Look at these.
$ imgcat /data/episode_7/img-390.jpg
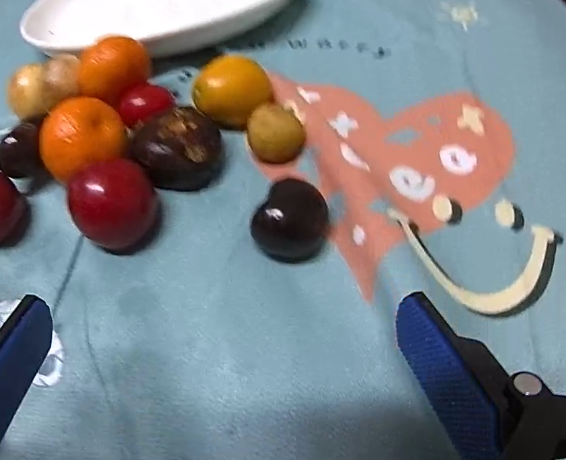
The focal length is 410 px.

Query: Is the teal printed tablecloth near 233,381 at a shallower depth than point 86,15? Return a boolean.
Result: true
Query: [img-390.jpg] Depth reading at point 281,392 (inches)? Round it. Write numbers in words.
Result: five inches
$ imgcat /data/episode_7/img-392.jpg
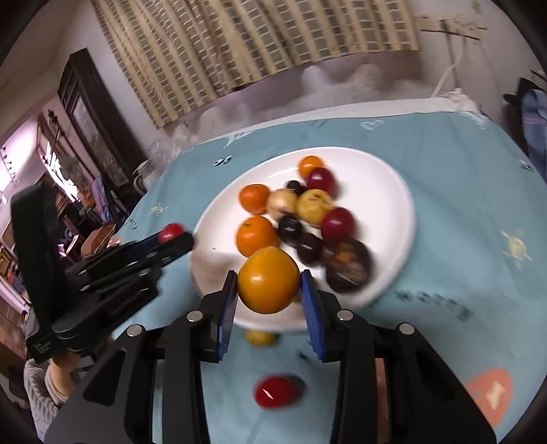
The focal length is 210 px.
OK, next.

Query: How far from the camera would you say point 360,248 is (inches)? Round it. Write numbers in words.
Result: six inches
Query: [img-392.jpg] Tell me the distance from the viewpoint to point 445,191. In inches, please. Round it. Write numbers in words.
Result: seven inches
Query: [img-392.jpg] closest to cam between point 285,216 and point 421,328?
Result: point 421,328
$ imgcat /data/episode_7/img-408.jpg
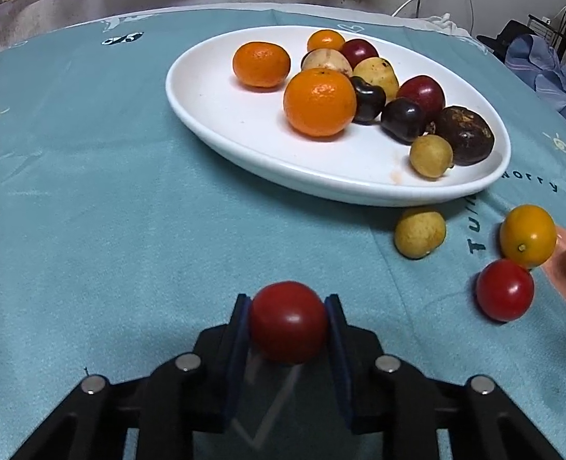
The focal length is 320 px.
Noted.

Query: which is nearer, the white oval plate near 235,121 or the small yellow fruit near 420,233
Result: the small yellow fruit
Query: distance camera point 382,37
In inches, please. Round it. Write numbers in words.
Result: fifteen inches
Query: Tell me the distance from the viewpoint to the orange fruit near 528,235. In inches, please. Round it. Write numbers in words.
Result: five inches
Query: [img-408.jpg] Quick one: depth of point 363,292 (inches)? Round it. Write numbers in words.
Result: five inches
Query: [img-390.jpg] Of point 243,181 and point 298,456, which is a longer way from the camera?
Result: point 243,181
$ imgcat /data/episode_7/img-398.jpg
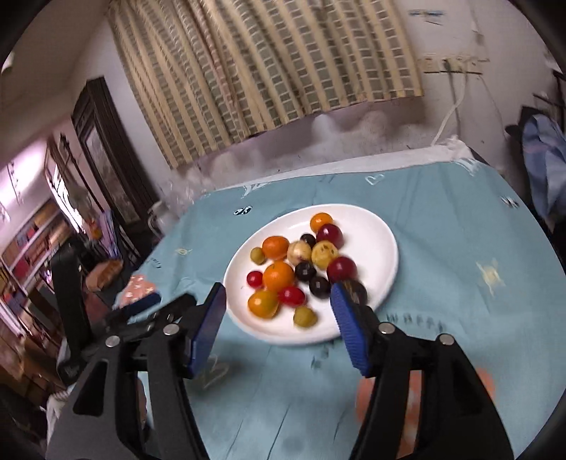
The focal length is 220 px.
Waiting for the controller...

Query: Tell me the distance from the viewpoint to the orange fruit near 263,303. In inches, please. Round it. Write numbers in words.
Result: ten inches
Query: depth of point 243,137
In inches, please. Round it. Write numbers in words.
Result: thirty-five inches
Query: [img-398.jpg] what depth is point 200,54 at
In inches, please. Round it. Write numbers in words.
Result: twenty-eight inches
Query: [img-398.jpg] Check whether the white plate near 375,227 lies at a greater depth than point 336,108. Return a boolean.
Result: false
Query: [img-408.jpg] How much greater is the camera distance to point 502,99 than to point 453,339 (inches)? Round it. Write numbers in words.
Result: seven inches
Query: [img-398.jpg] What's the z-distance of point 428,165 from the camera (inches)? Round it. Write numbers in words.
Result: fifteen inches
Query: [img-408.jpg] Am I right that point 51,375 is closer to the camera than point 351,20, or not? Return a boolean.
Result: true
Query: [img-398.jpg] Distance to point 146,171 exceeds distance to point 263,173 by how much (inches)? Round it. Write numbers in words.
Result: nine inches
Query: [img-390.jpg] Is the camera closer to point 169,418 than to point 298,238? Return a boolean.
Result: true
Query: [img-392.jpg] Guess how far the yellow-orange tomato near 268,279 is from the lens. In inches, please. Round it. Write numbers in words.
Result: four inches
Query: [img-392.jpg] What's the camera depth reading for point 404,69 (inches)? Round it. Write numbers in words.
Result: twenty-three inches
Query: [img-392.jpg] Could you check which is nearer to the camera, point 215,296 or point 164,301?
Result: point 215,296
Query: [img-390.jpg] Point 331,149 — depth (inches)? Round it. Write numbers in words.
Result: seven inches
